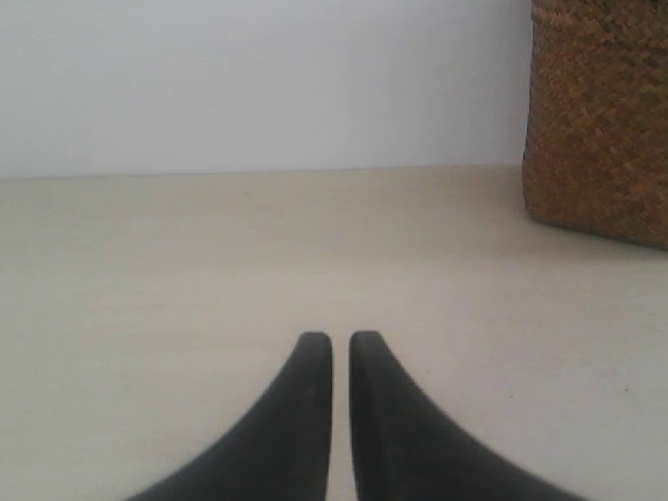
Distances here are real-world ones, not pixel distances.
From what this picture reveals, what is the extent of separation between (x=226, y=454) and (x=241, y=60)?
22.20 inches

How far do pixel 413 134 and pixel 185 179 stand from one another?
0.25 m

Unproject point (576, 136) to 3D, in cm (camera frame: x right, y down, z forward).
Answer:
(19.2, -9.0, 47.3)

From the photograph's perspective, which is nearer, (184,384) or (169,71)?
(184,384)

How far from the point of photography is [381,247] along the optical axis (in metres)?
0.51

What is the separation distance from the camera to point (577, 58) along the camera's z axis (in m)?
0.45

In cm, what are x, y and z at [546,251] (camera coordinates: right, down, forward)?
(17.8, 0.0, 49.9)

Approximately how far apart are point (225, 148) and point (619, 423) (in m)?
0.46

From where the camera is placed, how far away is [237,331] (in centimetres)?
41.9

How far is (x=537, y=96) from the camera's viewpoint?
50.0cm

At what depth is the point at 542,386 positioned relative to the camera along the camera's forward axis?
365mm

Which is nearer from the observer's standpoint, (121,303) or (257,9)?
(121,303)

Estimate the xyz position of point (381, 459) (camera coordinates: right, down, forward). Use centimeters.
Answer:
(0.5, 2.3, 6.6)

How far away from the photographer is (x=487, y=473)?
2.41 inches

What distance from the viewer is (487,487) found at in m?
0.06

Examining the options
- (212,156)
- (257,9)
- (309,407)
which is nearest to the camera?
(309,407)

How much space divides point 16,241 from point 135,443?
0.944ft

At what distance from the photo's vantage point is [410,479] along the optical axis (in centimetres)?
6.1

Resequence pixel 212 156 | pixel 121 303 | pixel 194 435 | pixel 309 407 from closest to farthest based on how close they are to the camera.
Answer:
pixel 309 407 < pixel 194 435 < pixel 121 303 < pixel 212 156

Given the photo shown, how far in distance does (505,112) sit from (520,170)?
0.07m

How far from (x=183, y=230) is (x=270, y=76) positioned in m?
0.18

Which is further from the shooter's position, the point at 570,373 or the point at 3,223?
the point at 3,223

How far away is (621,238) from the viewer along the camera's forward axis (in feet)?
1.65
